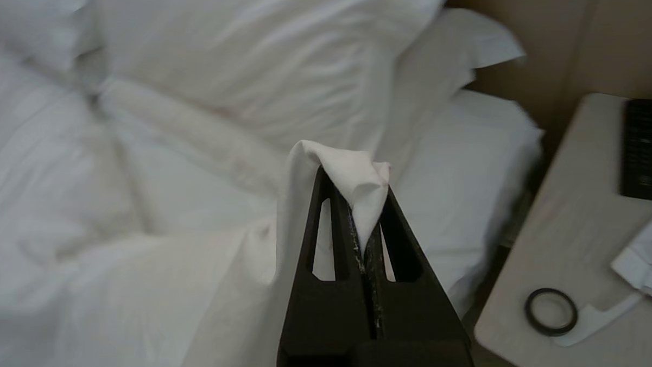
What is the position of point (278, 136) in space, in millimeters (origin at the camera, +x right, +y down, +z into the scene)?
(-66, -65, 487)

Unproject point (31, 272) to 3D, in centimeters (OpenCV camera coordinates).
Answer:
(-35.6, 10.8, 41.7)

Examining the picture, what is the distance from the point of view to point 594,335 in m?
0.423

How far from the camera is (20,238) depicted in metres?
0.446

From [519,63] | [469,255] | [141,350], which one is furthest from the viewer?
[519,63]

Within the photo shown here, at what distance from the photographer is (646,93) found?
0.575 meters

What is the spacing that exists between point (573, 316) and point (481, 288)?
0.113 metres

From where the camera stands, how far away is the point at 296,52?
43.3 cm

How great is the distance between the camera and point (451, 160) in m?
0.524

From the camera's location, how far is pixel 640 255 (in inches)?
17.58

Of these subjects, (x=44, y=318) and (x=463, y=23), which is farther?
(x=463, y=23)

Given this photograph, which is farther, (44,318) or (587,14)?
(587,14)

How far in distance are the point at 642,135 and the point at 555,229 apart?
21.4cm

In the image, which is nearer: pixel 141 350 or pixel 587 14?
pixel 141 350

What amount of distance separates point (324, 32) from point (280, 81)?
8.2cm

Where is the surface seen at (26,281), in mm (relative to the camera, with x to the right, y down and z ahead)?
(-360, 118, 414)

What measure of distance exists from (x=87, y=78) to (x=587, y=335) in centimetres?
102.2

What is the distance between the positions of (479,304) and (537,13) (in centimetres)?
47.1

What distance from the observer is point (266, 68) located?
0.456 m

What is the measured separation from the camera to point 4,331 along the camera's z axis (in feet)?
1.322

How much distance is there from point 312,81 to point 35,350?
17.08 inches

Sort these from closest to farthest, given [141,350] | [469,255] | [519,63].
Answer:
1. [141,350]
2. [469,255]
3. [519,63]

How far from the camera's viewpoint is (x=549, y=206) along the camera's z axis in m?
0.524
